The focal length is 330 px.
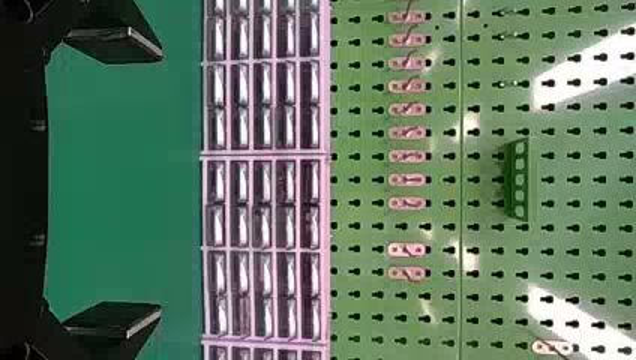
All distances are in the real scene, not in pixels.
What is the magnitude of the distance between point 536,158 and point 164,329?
0.700m

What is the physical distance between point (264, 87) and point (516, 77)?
0.521 m

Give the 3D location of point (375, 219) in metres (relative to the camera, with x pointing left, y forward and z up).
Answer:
(-0.121, 0.702, -0.080)

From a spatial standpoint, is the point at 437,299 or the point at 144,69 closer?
the point at 144,69

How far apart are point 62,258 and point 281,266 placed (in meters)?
0.328

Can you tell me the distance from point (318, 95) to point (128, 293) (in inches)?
15.87

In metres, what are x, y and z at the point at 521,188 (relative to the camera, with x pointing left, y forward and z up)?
(-0.395, 0.630, -0.010)

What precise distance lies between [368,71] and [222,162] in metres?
0.368

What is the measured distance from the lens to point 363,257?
70.6cm

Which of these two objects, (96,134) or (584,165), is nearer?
(96,134)

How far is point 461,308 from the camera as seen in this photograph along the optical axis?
68.5cm

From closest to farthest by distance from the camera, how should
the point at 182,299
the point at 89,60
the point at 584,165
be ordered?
the point at 89,60 → the point at 182,299 → the point at 584,165

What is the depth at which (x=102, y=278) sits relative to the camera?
1.165ft

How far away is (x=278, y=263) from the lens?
569 mm

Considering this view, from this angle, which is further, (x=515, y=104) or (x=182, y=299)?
(x=515, y=104)

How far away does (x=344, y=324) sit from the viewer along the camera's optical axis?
71.2cm

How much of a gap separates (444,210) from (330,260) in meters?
0.267

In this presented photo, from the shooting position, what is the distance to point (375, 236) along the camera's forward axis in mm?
703

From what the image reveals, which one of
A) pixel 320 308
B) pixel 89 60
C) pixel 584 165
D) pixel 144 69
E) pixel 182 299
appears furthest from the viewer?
pixel 584 165

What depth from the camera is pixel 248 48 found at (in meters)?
0.571

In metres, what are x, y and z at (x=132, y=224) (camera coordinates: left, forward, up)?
(0.234, 0.403, -0.052)

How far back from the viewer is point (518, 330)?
67.3cm

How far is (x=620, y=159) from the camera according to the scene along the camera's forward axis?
0.649 m
